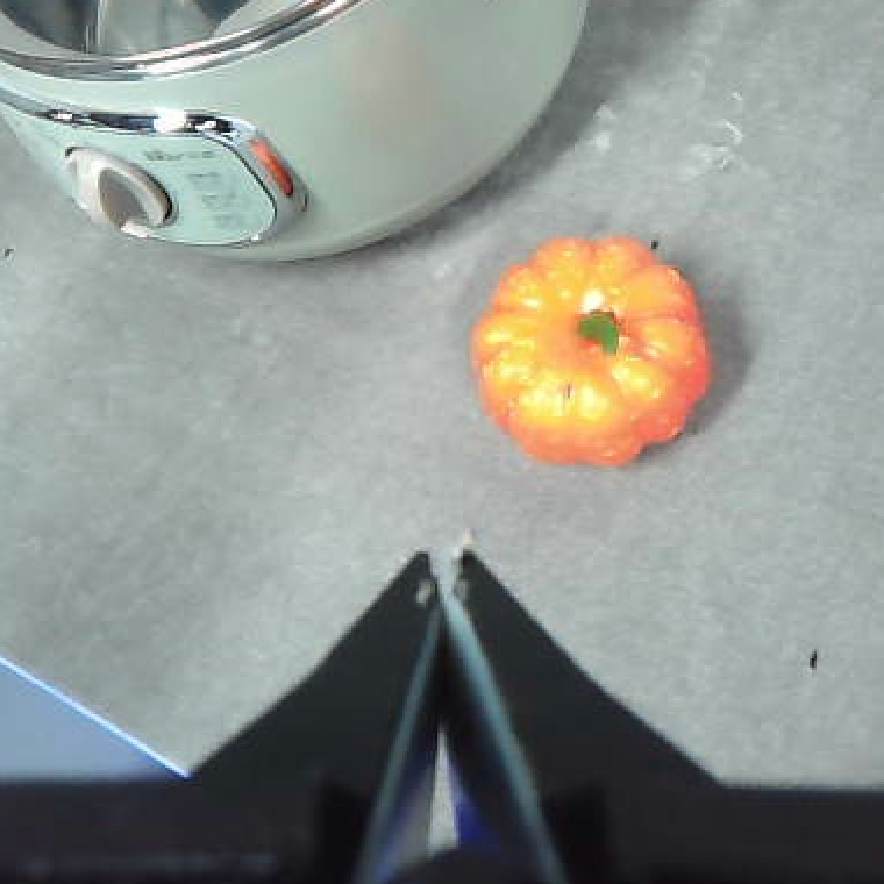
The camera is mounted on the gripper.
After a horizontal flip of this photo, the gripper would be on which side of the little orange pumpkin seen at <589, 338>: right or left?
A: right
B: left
A
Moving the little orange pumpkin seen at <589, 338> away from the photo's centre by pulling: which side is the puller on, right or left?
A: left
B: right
B
